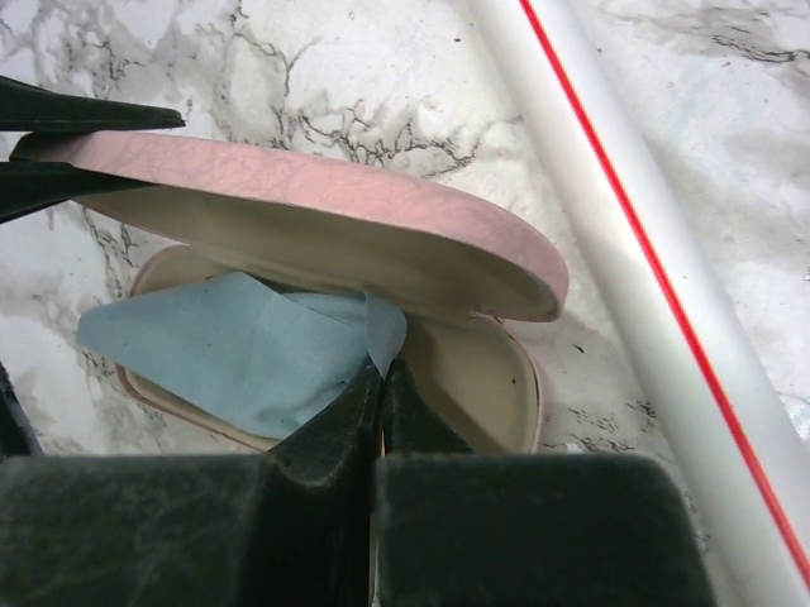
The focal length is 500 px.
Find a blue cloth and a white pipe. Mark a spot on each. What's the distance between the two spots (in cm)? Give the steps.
Blue cloth: pixel (260, 357), depth ≈ 15.8 cm
White pipe: pixel (738, 448), depth ≈ 10.2 cm
Gap across the image ≈ 11.6 cm
Depth gap = 15.8 - 10.2 = 5.6 cm
Straight-line distance = √(gap across the image² + depth gap²) = √(11.6² + 5.6²) = 12.9 cm
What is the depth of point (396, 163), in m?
0.179
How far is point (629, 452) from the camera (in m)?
0.135
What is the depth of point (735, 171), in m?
0.135
